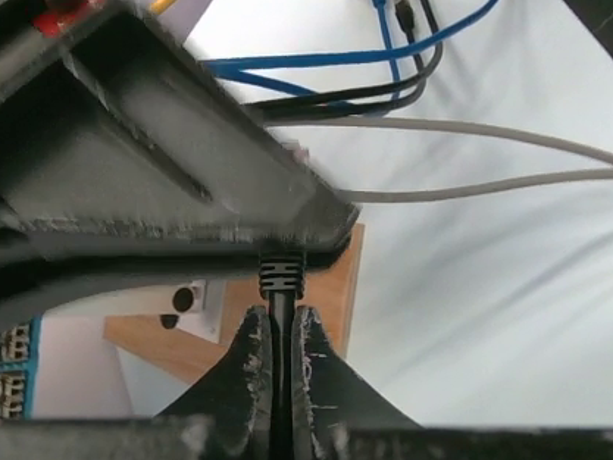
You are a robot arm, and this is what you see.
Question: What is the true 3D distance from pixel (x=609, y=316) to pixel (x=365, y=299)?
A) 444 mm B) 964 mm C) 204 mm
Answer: C

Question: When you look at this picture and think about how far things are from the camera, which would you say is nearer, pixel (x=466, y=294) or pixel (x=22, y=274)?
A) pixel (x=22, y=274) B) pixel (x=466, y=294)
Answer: A

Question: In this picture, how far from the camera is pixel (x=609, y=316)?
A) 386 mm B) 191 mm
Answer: A

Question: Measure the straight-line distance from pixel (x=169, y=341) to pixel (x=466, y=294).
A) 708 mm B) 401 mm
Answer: B

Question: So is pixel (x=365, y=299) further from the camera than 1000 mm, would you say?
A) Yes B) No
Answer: B

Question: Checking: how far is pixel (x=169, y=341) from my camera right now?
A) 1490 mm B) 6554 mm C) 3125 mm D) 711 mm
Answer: D

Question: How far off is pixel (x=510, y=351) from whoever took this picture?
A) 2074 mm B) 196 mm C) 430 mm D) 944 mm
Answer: C

